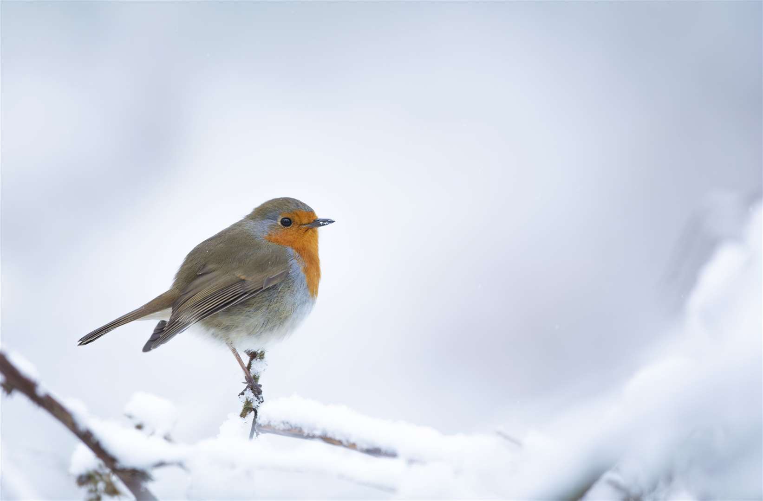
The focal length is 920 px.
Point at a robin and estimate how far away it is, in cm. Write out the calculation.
Location: (241, 282)
Edge pixels: (81, 344), (333, 220)
Size in the image = √((333 − 81)² + (344 − 220)²) = 281 px
Physical size ≈ 13.4 cm
Distance from the camera = focal length × physical size ÷ size in the image = 920 × 13.4 ÷ 281 = 43.9 cm
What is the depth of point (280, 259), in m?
0.45
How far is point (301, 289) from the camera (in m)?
0.45
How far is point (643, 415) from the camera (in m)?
0.27
